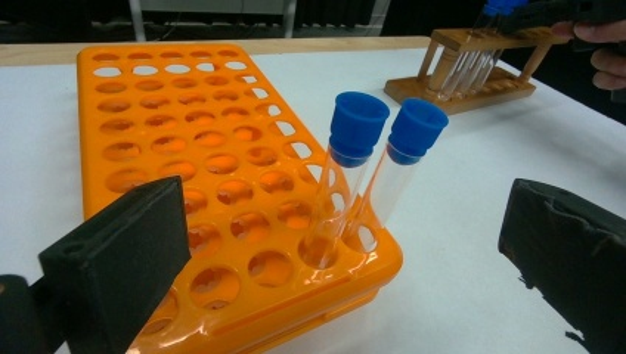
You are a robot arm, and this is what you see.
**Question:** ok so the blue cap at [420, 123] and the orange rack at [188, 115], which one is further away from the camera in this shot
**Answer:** The orange rack

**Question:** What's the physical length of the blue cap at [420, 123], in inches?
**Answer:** 0.9 in

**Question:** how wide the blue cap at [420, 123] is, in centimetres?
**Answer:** 1.5 cm

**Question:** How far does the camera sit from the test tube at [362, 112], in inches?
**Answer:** 3.6 in

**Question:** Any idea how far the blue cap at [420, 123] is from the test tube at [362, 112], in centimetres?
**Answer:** 2.3 cm

